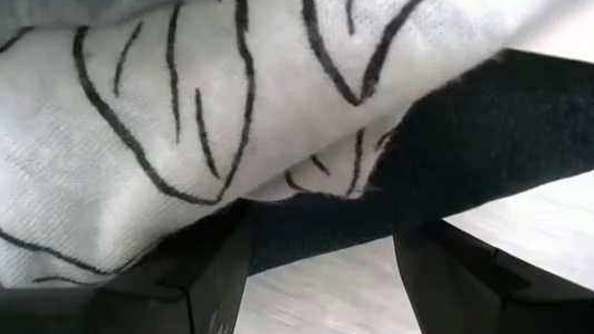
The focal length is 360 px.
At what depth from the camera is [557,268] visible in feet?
0.39

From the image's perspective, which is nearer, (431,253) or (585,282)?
(431,253)

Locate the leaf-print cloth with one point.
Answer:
(151, 86)

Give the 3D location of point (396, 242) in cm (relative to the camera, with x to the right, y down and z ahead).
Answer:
(2.8, 2.2, 10.4)

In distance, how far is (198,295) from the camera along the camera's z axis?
63mm

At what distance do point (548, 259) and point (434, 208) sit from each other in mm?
53

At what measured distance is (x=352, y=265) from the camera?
12.4 cm

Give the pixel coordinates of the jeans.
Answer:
(486, 144)

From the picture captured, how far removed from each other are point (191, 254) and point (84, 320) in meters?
0.04

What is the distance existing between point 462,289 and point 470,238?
1.3 cm

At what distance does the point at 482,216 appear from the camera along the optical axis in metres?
0.12

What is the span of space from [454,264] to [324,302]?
0.06 meters

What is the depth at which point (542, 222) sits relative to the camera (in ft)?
0.39

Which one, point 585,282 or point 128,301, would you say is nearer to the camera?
point 128,301

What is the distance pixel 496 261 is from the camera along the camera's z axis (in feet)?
0.23

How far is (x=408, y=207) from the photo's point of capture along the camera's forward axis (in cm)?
9.7

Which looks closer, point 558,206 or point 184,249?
point 184,249

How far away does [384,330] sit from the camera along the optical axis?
12.4 centimetres

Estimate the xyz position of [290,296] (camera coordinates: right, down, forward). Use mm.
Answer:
(-2, 45, 126)
